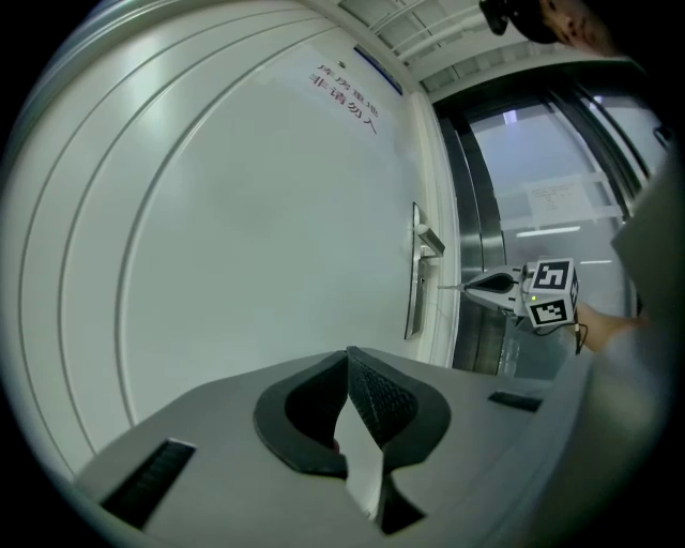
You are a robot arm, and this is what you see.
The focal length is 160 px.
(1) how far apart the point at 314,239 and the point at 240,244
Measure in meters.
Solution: ~0.087 m
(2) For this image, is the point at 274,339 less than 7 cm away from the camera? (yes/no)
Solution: no
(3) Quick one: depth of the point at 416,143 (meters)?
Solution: ~0.469 m
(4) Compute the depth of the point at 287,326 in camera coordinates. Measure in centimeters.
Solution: ~17.0 cm
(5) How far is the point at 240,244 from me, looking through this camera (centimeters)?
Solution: ~14.2 cm
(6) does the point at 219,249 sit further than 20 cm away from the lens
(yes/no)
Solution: no
